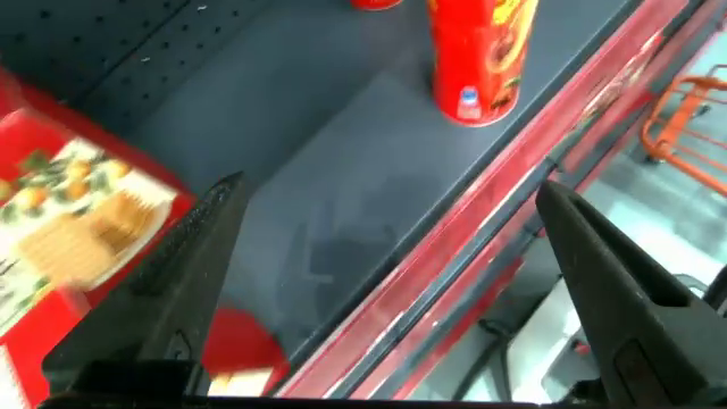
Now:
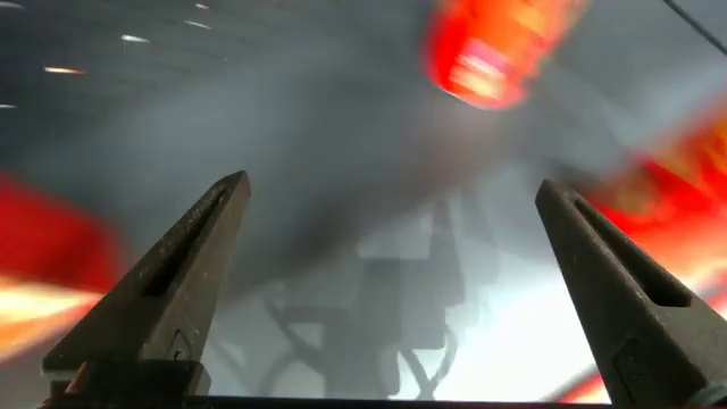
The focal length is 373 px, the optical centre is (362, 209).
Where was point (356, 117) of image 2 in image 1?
[302, 51]
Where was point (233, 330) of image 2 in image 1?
[264, 200]
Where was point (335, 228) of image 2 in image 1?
[310, 120]
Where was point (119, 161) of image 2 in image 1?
[160, 135]
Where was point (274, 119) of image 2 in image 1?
[249, 73]
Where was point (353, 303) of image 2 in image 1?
[335, 158]
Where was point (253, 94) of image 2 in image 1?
[231, 64]
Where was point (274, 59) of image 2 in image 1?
[237, 38]
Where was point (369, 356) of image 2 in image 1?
[354, 183]
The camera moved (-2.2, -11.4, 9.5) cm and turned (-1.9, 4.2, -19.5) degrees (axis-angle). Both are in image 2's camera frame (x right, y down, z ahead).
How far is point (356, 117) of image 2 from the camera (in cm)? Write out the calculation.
Same point in image 1: (302, 51)
Lens distortion: small
Corrected for the turn = (302, 51) rotated by (1.9, -4.2, 19.5) degrees = (333, 19)
Parallax in y = 19 - 117 = -98 px
Pixels from centre = 19 - 209 = -190 px
Depth = (focal length * move down - pixels from centre * move ahead) / parallax = (373 * (-11.4) - (-190) * 9.5) / (-98) = (-4252.2 - (-1805)) / (-98) = -2447.2 / (-98) = 25.0 cm
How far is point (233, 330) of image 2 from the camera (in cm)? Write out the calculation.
Same point in image 1: (264, 200)
Lens distortion: small
Corrected for the turn = (264, 200) rotated by (1.9, -4.2, 19.5) degrees = (245, 150)
Parallax in y = 150 - 330 = -180 px
Pixels from centre = 150 - 209 = -59 px
Depth = (focal length * move down - pixels from centre * move ahead) / parallax = (373 * (-11.4) - (-59) * 9.5) / (-180) = (-4252.2 - (-560.5)) / (-180) = -3691.7 / (-180) = 20.5 cm
